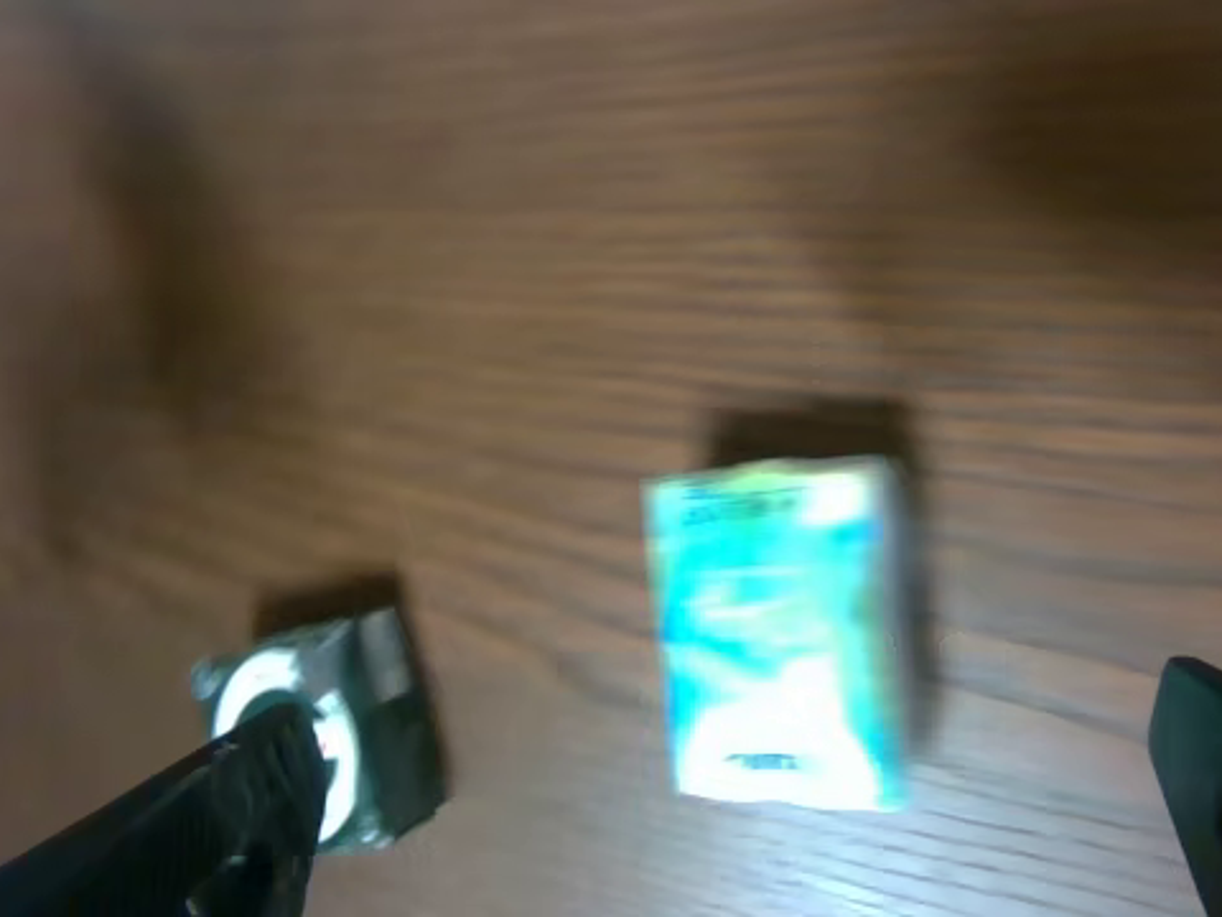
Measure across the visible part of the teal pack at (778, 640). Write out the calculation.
Actual span ≈ 7.2 cm
Endpoints: (772, 459), (785, 800)
Span in pixels = √((785 - 772)² + (800 - 459)²) = 341 px
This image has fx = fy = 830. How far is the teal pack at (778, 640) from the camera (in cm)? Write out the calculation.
Depth = focal length · actual span / span in pixels = 830 · 7.2 / 341 = 17.5 cm
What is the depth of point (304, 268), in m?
0.257
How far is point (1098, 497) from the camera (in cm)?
17.8
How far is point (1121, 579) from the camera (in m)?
0.177
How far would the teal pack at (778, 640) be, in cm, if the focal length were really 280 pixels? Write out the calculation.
Depth = focal length · actual span / span in pixels = 280 · 7.2 / 341 = 5.9 cm
